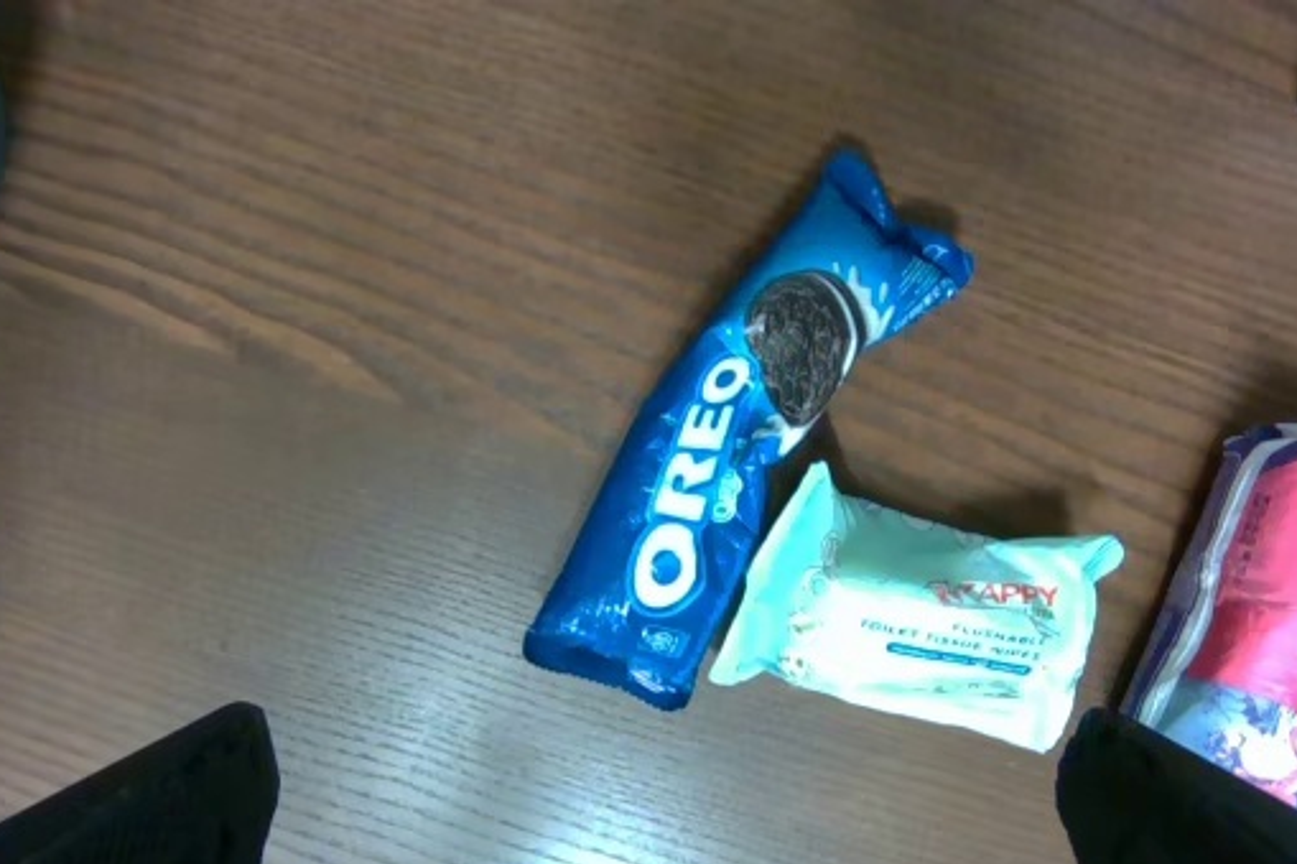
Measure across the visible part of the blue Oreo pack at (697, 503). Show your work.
Real size ~ 18.8 cm
Endpoints: (582, 677), (893, 210)
Apparent size = sqrt((893 - 582)**2 + (677 - 210)**2) = 561 px
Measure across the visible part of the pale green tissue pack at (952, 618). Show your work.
Real size ~ 11.1 cm
Endpoints: (751, 569), (1087, 652)
Apparent size = sqrt((1087 - 751)**2 + (652 - 569)**2) = 346 px
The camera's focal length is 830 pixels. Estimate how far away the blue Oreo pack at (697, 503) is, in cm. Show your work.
Distance from the camera = focal length * real size / apparent size = 830 * 18.8 / 561 = 27.8 cm
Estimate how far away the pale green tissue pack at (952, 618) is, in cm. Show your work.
Distance from the camera = focal length * real size / apparent size = 830 * 11.1 / 346 = 26.6 cm
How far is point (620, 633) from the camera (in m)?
0.275
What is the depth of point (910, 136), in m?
0.288
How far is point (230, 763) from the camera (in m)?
0.091
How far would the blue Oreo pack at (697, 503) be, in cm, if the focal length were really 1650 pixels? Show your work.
Distance from the camera = focal length * real size / apparent size = 1650 * 18.8 / 561 = 55.3 cm
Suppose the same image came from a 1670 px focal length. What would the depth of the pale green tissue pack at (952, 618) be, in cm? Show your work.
Distance from the camera = focal length * real size / apparent size = 1670 * 11.1 / 346 = 53.6 cm
